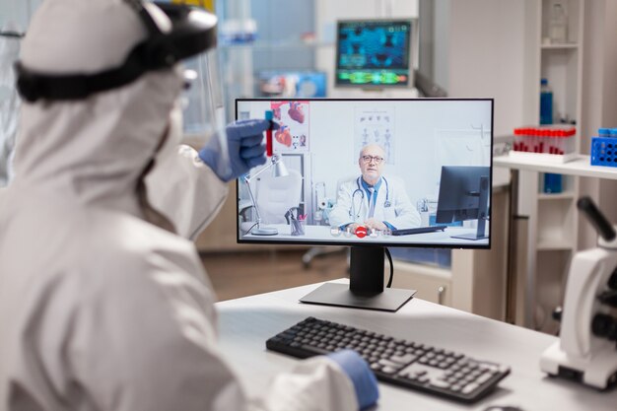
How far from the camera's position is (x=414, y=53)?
322cm

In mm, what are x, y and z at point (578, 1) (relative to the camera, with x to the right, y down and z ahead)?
(1110, -840, 3174)

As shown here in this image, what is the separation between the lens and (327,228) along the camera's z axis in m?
1.79

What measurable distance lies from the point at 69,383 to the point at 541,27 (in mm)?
2754

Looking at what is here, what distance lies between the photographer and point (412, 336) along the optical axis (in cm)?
160

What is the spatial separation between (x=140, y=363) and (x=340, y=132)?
3.21ft

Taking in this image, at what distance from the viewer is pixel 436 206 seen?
1.74 meters

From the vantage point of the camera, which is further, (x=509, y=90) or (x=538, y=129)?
(x=509, y=90)

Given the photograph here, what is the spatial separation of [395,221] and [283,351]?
43 cm

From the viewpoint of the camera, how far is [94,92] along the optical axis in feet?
3.19

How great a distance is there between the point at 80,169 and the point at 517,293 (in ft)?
8.21

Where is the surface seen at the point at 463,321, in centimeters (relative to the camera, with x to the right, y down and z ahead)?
(34, 26, 169)

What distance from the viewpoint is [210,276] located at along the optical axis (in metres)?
4.72

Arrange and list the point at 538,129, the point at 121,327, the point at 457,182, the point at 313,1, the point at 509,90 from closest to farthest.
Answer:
the point at 121,327 < the point at 457,182 < the point at 538,129 < the point at 509,90 < the point at 313,1

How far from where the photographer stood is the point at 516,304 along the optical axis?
3.17m

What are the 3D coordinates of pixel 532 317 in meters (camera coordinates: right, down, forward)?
(0.96, 0.48, 3.31)

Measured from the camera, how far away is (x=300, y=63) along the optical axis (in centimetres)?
497

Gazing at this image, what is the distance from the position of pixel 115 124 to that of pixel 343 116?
85 cm

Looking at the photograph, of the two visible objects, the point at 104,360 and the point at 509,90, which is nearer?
the point at 104,360

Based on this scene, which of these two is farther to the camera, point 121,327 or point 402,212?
point 402,212

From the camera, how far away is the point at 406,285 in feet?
10.5

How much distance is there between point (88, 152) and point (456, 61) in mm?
2506

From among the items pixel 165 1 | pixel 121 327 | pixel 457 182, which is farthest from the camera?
pixel 457 182
